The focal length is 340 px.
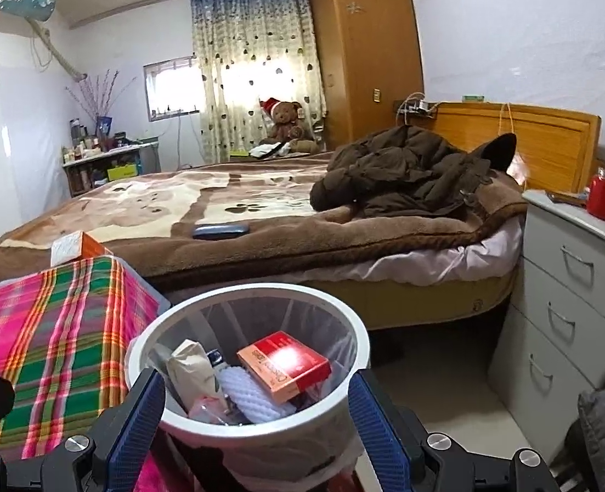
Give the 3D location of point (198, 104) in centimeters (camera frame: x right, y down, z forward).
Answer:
(-82.8, -121.7, 259.4)

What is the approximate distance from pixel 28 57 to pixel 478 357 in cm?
313.5

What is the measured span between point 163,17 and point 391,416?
3217 millimetres

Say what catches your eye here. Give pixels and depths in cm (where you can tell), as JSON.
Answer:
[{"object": "grey drawer cabinet", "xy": [580, 311]}, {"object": "white-rimmed mesh trash bin", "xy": [174, 429]}, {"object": "plaid-covered table", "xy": [42, 333], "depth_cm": 32.7}]

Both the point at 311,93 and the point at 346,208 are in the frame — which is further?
the point at 311,93

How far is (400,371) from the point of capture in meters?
0.957

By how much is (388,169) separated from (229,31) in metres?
2.273

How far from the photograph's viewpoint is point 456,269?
743 millimetres

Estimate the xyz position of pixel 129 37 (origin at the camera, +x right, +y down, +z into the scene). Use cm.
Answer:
(-139.0, -190.2, 227.1)

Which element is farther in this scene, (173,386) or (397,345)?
(397,345)

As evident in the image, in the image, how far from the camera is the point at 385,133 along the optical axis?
1.052 meters

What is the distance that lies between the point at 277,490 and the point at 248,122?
9.003 ft

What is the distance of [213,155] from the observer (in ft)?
8.780

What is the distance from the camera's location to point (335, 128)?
241.2 cm

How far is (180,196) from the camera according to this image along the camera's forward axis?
1274 millimetres

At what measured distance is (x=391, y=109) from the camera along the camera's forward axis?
2021mm

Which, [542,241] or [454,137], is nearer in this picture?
[542,241]

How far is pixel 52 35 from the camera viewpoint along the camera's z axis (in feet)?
5.908
